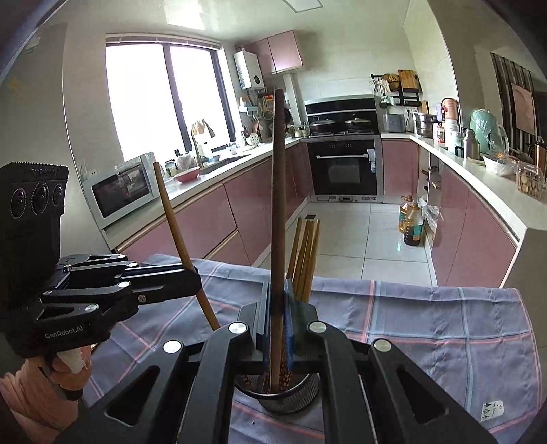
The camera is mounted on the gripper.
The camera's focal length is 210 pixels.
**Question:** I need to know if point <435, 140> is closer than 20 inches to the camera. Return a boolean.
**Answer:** false

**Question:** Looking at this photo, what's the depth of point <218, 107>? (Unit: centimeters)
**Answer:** 198

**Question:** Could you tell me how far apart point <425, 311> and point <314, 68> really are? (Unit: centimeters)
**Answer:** 290

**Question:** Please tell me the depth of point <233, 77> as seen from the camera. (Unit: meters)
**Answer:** 1.87

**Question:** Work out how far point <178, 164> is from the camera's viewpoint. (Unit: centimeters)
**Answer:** 144

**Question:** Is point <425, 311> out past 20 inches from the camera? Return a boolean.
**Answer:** false

